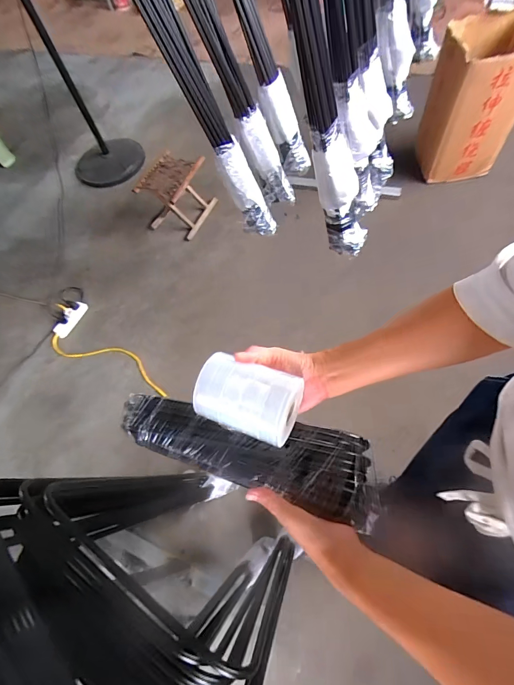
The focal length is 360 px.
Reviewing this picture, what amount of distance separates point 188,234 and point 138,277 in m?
0.338

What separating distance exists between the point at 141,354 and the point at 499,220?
6.144 feet

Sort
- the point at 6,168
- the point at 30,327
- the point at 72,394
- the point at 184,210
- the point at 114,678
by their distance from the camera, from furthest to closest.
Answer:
1. the point at 6,168
2. the point at 184,210
3. the point at 30,327
4. the point at 72,394
5. the point at 114,678

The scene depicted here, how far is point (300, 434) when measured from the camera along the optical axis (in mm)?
423

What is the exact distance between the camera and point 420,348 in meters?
0.366

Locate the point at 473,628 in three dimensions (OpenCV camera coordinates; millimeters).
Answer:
(161, 213, 265)

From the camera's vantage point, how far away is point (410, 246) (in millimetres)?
1948

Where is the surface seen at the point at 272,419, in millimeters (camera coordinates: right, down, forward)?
(16, 80, 367)

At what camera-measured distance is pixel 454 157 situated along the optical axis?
158.5 centimetres

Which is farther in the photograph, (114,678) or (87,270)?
(87,270)

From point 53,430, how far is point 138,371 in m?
0.383

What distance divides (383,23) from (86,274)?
63.32 inches

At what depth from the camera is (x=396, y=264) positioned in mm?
1965

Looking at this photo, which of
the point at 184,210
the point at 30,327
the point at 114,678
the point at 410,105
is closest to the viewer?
the point at 114,678

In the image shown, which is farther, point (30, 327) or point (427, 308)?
point (30, 327)

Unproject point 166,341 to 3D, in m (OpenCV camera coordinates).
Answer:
(-0.386, -0.003, 1.525)

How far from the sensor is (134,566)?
43.26 inches

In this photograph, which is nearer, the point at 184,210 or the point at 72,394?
the point at 72,394

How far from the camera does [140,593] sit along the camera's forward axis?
39.2 centimetres

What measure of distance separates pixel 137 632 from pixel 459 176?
2014mm

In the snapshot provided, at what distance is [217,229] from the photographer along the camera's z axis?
1.781 metres

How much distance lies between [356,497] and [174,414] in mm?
241

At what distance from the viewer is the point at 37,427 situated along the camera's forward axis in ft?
4.426
